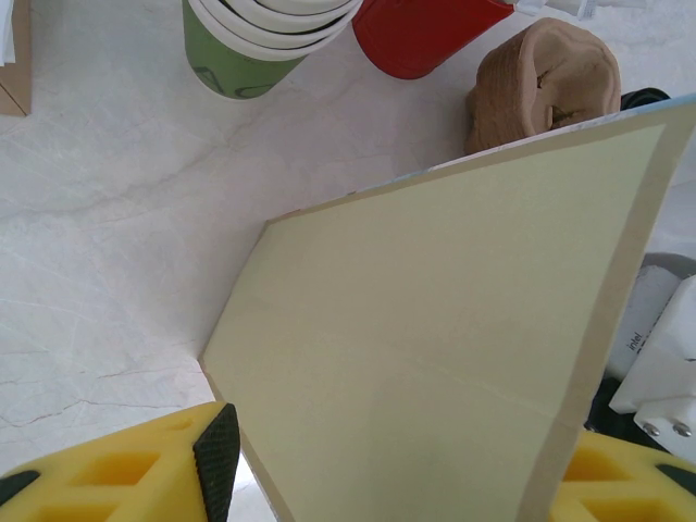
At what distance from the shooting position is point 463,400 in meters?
0.074

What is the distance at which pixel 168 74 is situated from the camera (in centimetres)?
28.2

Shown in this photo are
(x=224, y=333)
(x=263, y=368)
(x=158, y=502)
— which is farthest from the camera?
(x=224, y=333)

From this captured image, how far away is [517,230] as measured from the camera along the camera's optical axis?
3.20 inches

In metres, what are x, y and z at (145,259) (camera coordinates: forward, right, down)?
(0.277, -0.128, -0.002)

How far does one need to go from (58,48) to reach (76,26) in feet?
0.060

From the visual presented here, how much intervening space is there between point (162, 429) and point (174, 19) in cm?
29.5

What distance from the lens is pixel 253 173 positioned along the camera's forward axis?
30.6 cm

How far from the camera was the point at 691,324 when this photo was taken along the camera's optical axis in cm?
11.5

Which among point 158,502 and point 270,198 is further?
point 270,198

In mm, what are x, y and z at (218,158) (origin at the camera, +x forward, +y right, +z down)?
(295, -86, -72)

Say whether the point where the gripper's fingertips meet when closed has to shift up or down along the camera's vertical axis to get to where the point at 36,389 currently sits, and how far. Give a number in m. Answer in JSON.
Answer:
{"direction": "down", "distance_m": 0.041}

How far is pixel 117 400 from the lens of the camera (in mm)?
271

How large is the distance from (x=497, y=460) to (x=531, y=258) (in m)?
0.034

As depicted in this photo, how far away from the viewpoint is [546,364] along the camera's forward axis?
0.208 feet

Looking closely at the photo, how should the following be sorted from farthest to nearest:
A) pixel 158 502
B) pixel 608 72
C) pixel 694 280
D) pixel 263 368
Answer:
pixel 608 72
pixel 263 368
pixel 694 280
pixel 158 502

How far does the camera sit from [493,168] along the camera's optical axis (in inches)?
3.85

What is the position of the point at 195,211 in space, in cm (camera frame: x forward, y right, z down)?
(29.0, -10.0, -3.5)

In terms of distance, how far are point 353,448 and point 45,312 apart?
0.799 feet

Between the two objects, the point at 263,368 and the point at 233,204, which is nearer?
the point at 263,368

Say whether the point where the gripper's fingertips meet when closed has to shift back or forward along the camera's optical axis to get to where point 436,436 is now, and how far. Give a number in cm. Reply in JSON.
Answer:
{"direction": "back", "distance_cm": 1.8}

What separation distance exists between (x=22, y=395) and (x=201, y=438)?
0.248 metres

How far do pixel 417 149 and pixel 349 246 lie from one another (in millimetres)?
239

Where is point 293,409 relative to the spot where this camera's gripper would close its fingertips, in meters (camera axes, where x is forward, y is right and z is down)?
(0.034, -0.015, 0.008)

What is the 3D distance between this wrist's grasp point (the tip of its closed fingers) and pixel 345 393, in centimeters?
1.4

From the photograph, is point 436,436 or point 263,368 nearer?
point 436,436

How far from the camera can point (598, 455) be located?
0.067m
